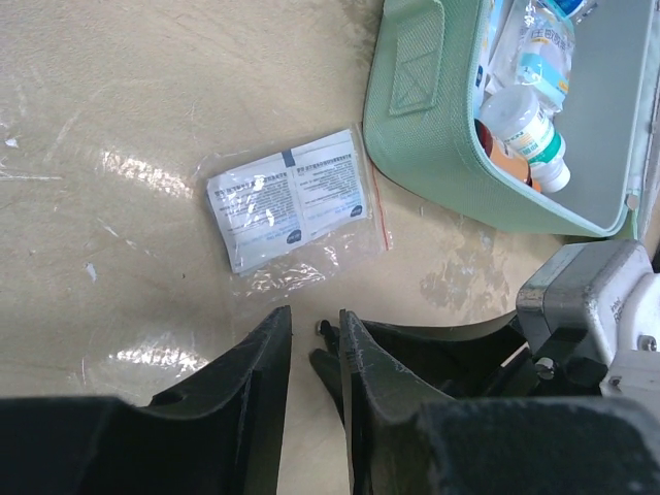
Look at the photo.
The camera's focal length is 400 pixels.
[request] What is the current distance between the fingertips and the white bottle at x=512, y=113?
[reply] about 237 millimeters
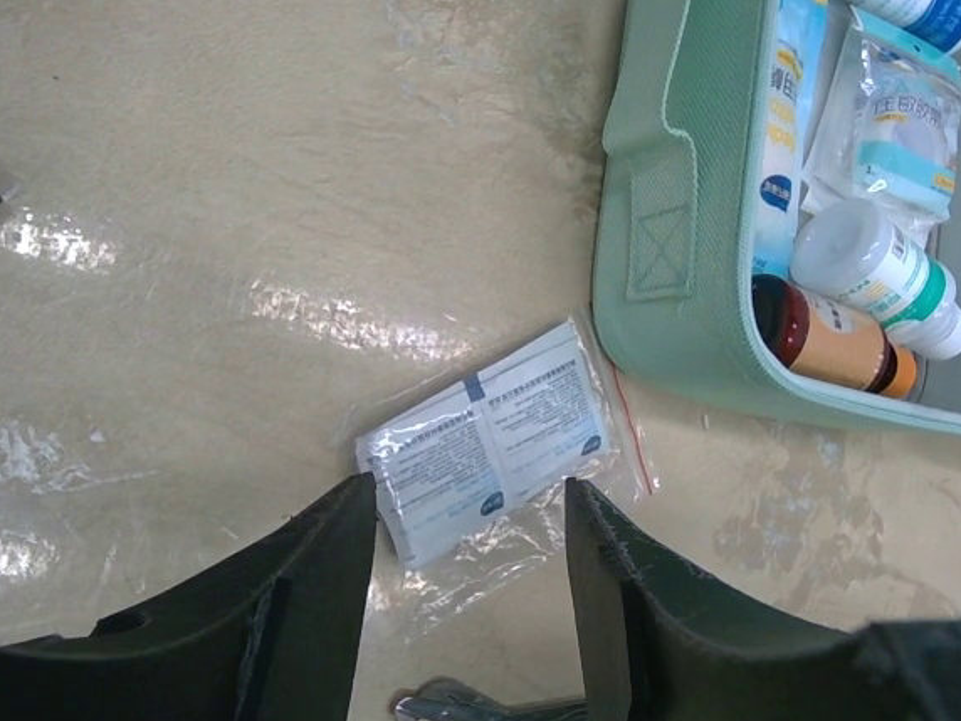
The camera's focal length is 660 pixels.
[request] What is the current distance between the fingertips and the white bottle at x=854, y=257?
[reply] about 224 millimeters
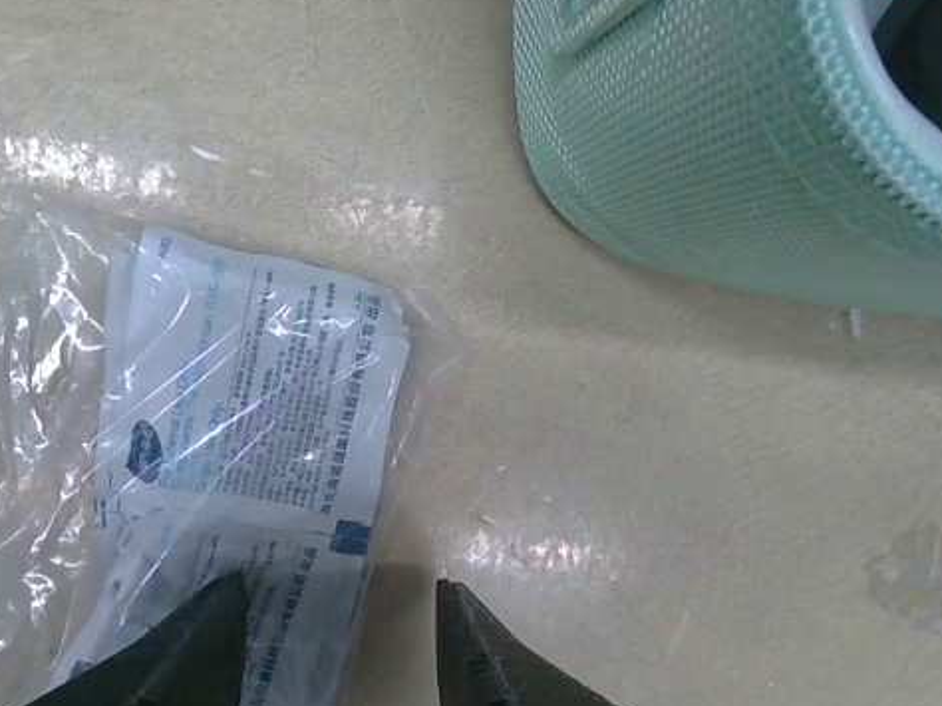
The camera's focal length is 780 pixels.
[request] What is the current distance between the fingertips and the little pill logo at x=144, y=462?
[reply] about 45 millimeters
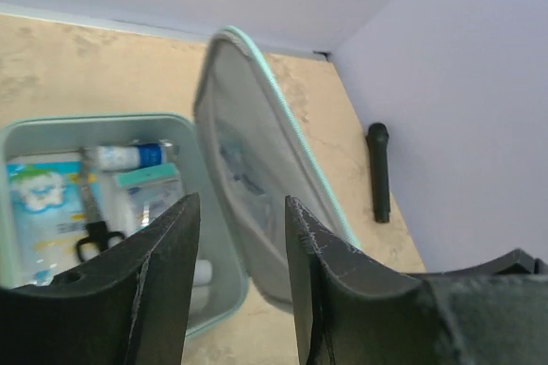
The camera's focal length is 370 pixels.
[request] What is the current distance between the fingertips and the lid at x=258, y=157?
[reply] about 167 millimeters
